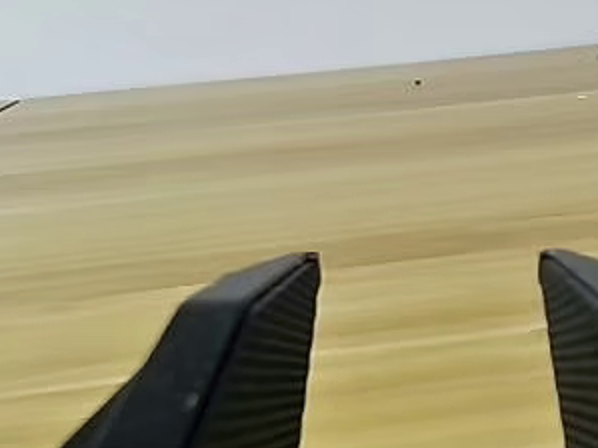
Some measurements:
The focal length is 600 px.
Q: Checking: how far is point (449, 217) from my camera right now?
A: 33.1 cm
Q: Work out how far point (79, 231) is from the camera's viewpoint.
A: 39.1 cm
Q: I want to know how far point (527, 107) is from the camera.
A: 47.1 cm
